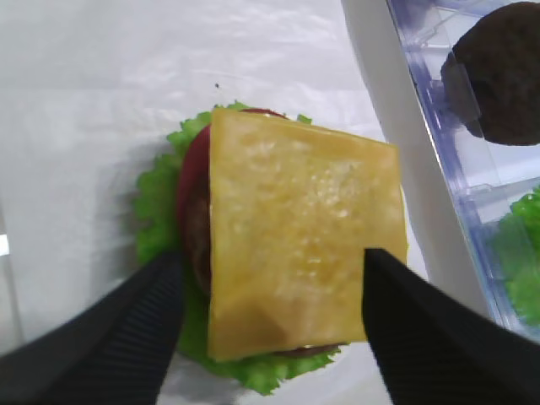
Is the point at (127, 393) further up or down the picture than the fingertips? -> Down.
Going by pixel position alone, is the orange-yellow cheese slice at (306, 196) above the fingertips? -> Yes.
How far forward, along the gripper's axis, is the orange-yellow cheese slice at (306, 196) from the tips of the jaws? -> 41 millimetres.
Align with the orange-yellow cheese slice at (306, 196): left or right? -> Right.
